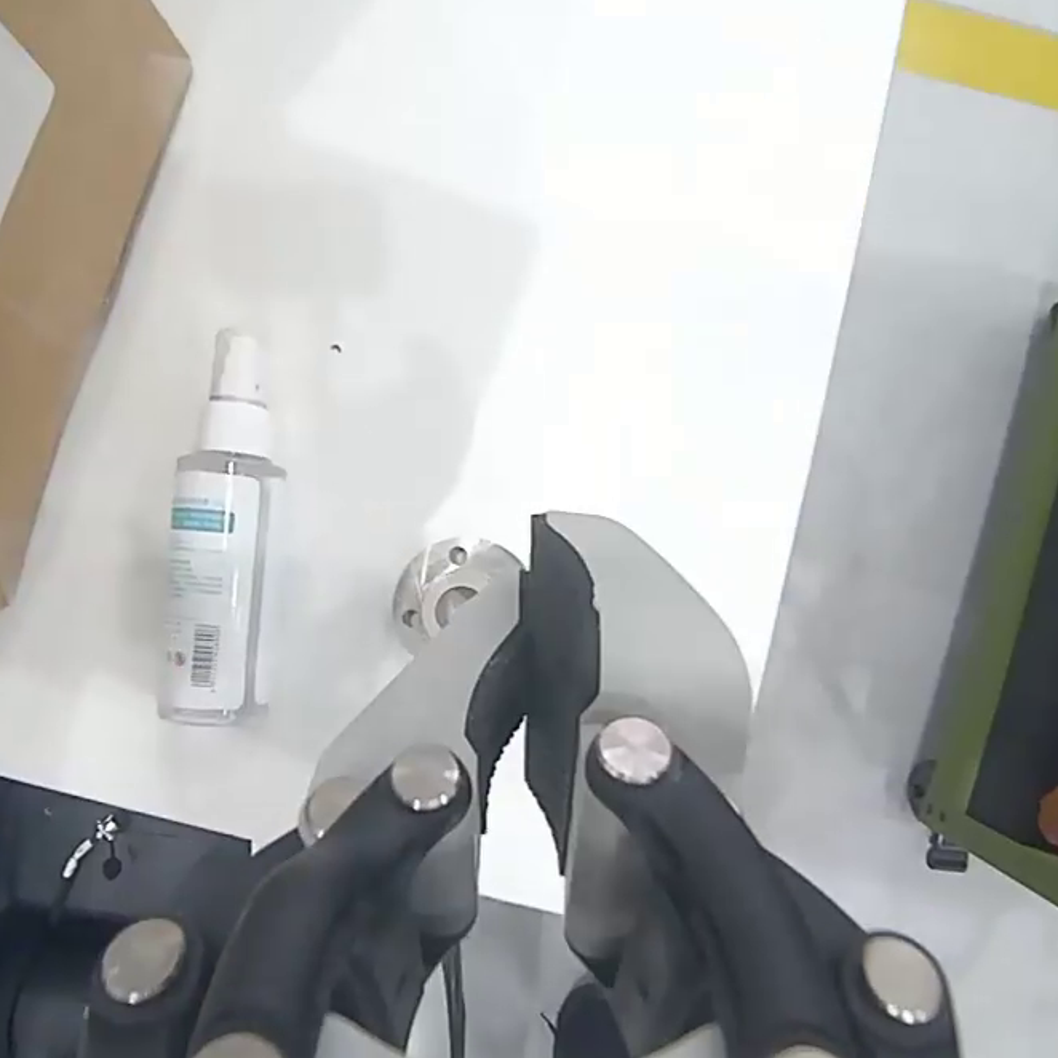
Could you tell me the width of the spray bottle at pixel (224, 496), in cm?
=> 3.3 centimetres
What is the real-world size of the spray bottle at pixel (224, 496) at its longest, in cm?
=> 13.9 centimetres
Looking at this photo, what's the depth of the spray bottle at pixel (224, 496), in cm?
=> 26.7 centimetres
